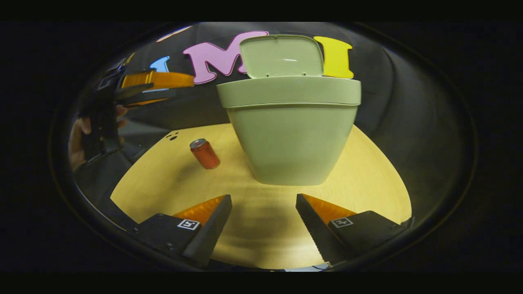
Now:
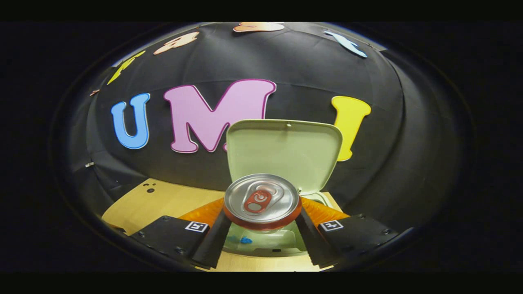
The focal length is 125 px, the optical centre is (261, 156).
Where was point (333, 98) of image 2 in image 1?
[315, 37]
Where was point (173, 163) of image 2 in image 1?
[193, 99]
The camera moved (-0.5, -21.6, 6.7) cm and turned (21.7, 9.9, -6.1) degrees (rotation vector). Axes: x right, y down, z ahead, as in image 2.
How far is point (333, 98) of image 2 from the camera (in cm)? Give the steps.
Same point in image 1: (315, 37)
Lens distortion: too large to triangulate
Estimated depth ≈ 28.2 cm
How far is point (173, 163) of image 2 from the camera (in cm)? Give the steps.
Same point in image 1: (193, 99)
Lens distortion: too large to triangulate
Estimated depth ≈ 45.4 cm
